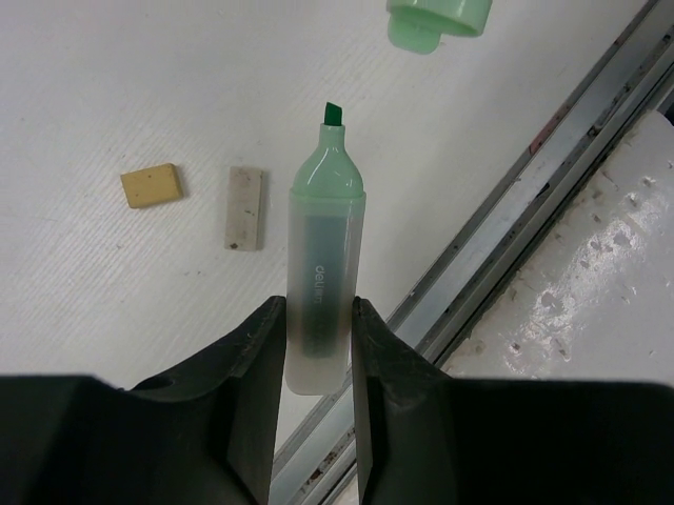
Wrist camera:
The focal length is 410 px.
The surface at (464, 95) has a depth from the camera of 28.3 centimetres.
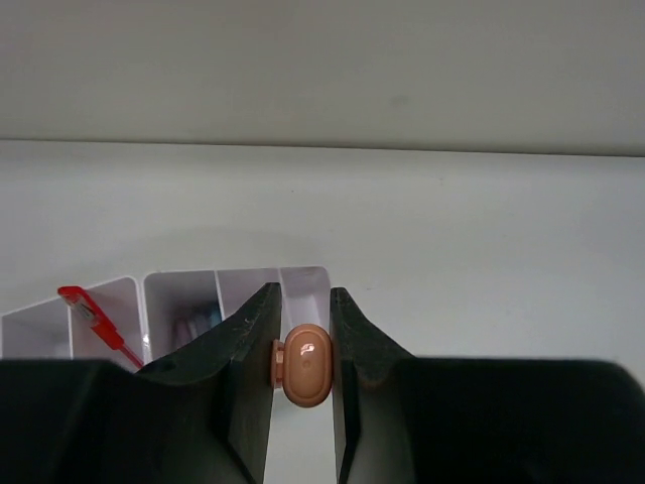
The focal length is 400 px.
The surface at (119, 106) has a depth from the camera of 37.2 centimetres.
